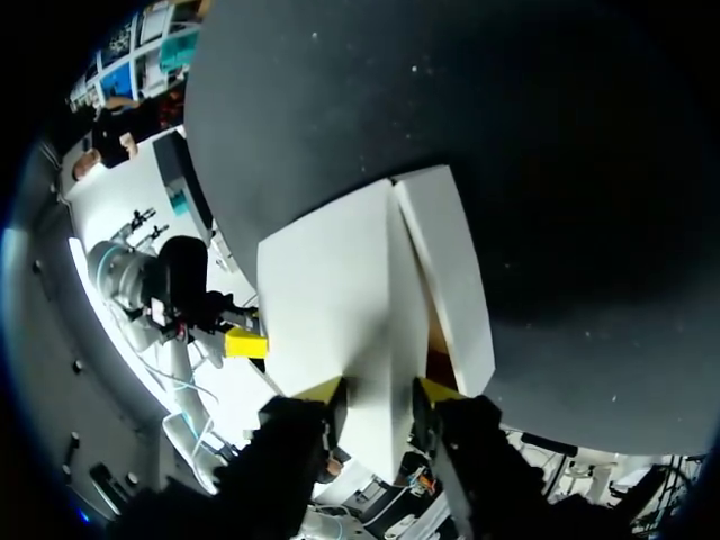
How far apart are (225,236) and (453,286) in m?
0.737

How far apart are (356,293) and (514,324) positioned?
9.4 cm

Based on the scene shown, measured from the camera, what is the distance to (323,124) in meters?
0.128

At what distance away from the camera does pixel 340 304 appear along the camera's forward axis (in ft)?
0.384

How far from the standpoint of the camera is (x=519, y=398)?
150 millimetres

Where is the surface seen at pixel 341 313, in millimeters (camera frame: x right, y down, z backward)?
(-17, 12, -117)

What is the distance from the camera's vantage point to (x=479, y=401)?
76 millimetres

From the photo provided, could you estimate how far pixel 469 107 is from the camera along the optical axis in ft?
0.234

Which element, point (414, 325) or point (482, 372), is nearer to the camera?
point (414, 325)

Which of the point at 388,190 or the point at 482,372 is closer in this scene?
the point at 388,190

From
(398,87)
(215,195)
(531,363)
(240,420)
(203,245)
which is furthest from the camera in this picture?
(240,420)

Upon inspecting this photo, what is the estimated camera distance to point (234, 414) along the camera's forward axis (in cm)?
259.0

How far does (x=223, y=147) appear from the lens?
27.1cm

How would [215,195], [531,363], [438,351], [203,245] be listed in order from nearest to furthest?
[531,363], [438,351], [203,245], [215,195]

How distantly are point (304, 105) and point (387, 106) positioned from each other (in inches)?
3.00

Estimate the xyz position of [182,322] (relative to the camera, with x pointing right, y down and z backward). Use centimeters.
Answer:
(-19.7, 3.5, -18.0)

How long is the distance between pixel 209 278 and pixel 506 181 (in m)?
3.341

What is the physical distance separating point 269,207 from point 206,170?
1.279ft

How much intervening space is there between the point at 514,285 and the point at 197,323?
0.269m

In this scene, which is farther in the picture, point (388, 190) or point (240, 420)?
point (240, 420)

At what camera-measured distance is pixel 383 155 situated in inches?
4.63

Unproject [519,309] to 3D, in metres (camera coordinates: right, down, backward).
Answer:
(0.079, 0.012, -0.113)

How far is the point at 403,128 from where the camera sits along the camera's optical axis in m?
0.099
